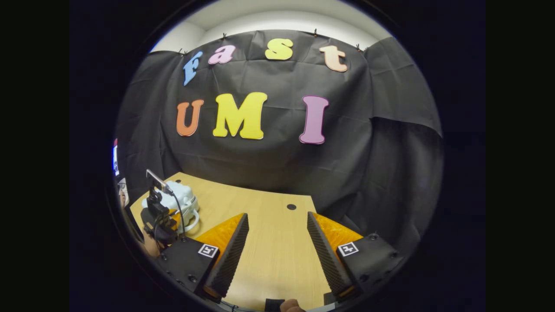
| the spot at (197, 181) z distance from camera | 87 cm |
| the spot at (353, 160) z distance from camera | 82 cm |
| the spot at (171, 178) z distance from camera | 82 cm |
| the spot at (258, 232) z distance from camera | 50 cm |
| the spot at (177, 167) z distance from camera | 99 cm |
